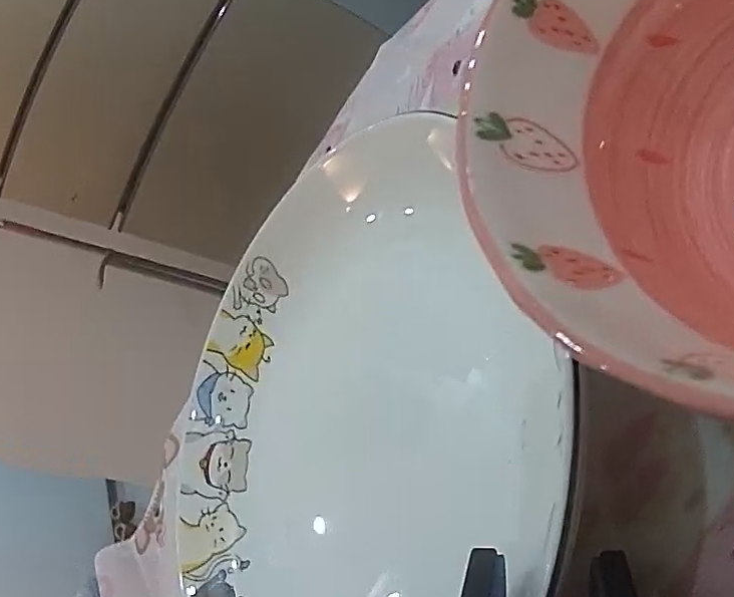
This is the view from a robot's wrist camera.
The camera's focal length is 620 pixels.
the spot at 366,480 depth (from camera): 19.2 cm.
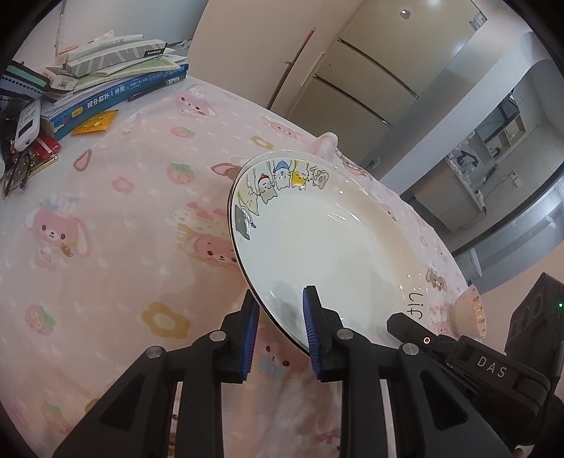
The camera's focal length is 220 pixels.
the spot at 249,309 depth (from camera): 9.2 cm.
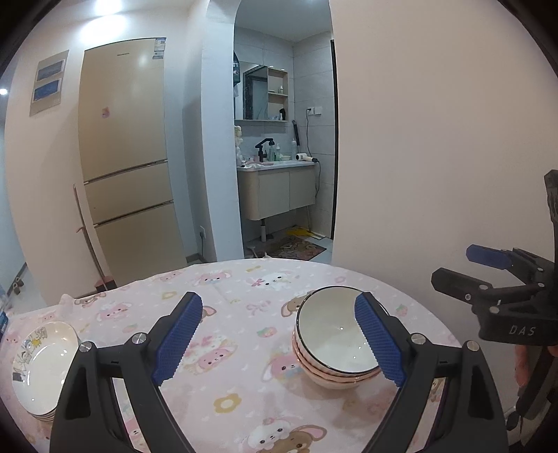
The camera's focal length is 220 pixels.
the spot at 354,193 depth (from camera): 55.1 cm.
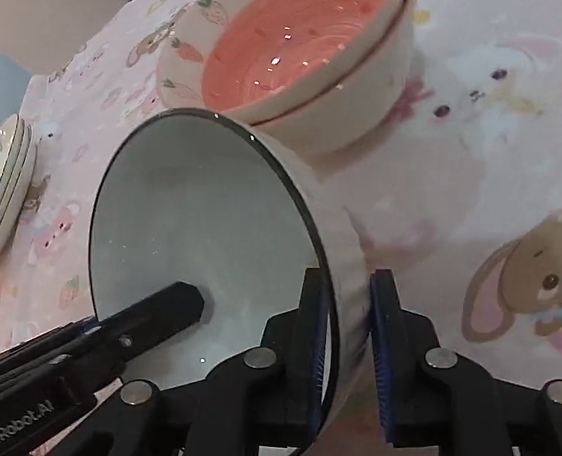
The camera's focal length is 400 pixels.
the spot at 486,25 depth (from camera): 16.8 cm.
